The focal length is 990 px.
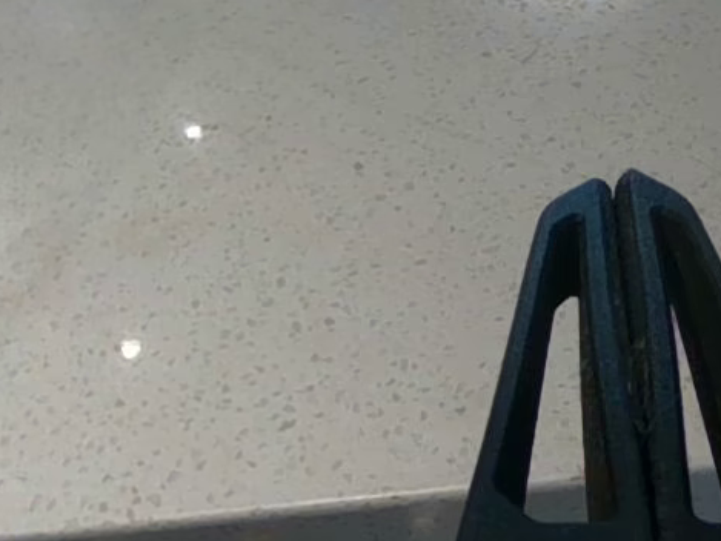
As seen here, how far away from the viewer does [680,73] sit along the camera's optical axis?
39.0 centimetres

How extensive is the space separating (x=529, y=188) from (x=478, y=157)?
2.8 cm

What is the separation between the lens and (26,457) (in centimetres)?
35.1

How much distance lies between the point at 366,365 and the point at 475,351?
37 mm

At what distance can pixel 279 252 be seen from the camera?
0.382m

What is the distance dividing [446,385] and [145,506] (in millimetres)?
101

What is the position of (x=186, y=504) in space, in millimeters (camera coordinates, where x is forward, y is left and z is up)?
(320, 51, -73)

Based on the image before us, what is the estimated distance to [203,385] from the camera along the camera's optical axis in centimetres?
34.9

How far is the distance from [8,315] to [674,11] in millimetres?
298

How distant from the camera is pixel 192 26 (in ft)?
1.632

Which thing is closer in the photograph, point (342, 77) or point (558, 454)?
point (558, 454)

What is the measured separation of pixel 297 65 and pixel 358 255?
0.126m

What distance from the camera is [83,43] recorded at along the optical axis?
1.670 feet

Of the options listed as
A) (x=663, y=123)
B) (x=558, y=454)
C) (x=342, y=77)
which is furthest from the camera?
(x=342, y=77)

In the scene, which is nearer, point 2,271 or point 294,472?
point 294,472

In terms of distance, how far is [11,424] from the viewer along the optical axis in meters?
0.362

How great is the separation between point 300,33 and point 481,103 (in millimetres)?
109

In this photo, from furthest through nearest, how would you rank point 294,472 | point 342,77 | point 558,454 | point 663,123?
point 342,77
point 663,123
point 294,472
point 558,454

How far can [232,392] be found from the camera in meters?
0.344

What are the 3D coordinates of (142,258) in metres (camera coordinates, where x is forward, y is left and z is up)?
(0.399, 0.080, 0.004)

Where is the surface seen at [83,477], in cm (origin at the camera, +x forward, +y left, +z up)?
(33.9, 8.6, -6.7)

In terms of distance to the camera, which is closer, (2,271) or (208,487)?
(208,487)

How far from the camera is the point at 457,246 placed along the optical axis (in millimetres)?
360
